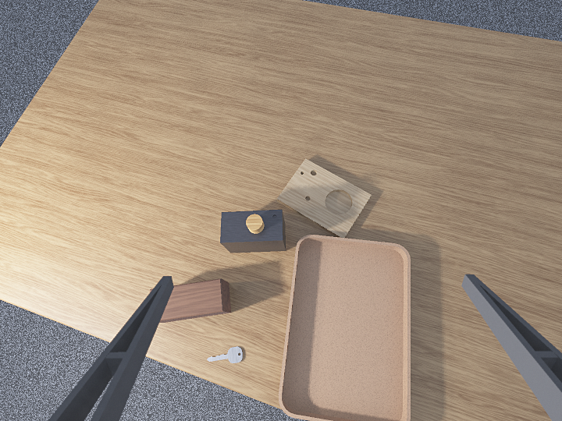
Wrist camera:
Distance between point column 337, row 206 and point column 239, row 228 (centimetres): 18
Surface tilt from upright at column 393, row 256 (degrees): 90
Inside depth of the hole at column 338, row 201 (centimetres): 1
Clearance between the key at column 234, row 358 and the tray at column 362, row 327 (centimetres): 6
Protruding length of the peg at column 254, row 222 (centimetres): 2
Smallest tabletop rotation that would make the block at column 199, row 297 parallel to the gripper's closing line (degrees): 8
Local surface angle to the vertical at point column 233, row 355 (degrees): 89
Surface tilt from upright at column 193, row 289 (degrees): 90
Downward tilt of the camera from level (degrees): 70
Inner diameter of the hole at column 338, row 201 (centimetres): 5
